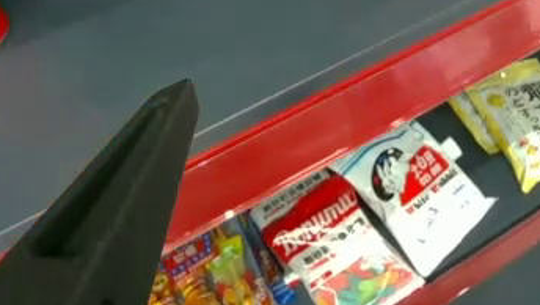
Estimate how far the spot at pixel x=102, y=16 lies from the spot at pixel x=385, y=282 in the physical scene.
43.2 cm
Let me know the depth of the spot at pixel x=55, y=241.
8.9 cm
For this image, determine the depth of the spot at pixel x=385, y=282.
61.3 cm
How far is the spot at pixel x=506, y=231 from the spot at pixel x=46, y=173?
53.7 cm
